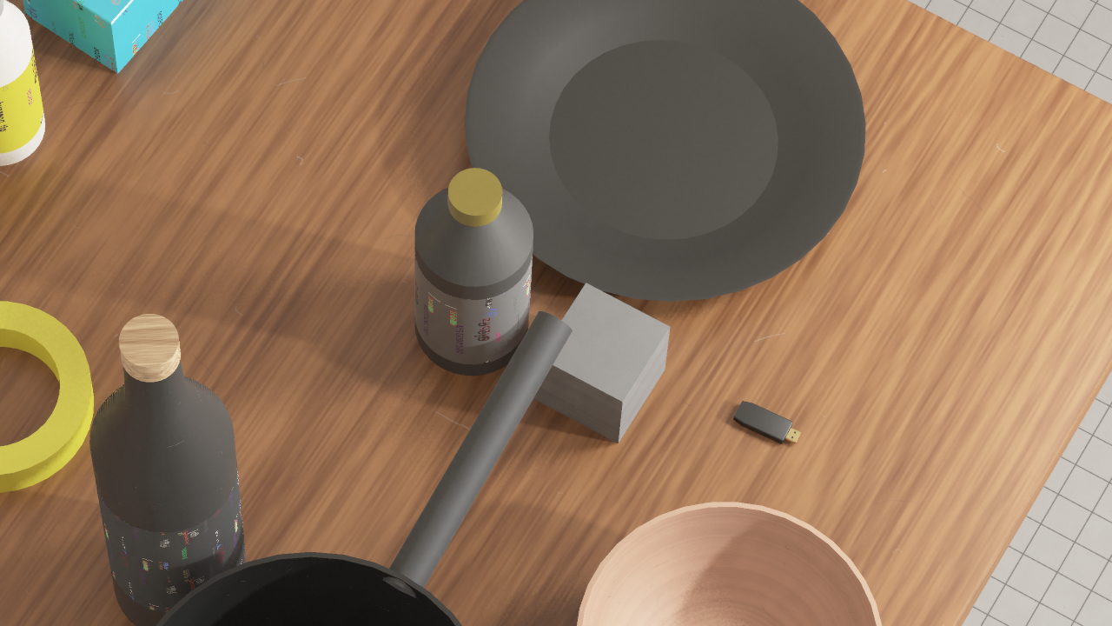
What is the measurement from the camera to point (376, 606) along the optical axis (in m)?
2.20

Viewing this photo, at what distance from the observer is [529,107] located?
241.1 cm

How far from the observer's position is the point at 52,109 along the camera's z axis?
2410 mm

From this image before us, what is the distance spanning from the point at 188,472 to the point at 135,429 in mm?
40

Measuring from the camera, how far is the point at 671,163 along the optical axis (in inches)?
94.56

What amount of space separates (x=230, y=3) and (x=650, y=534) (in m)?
0.45

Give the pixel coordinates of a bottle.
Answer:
[473,275]

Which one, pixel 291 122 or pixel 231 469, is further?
pixel 291 122

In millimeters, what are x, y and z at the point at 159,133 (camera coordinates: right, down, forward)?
(-238, -108, 2405)

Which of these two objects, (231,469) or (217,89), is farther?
(217,89)

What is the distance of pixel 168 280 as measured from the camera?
7.742ft

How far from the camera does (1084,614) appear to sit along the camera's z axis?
3.31m

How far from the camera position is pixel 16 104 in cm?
233.7

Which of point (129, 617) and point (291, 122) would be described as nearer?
point (129, 617)

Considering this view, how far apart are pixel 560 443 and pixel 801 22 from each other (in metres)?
0.31

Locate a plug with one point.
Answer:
[766,422]

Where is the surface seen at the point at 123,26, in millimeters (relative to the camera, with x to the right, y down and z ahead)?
(-258, -171, 2389)

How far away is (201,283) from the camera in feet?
7.74

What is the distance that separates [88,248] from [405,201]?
0.624 feet
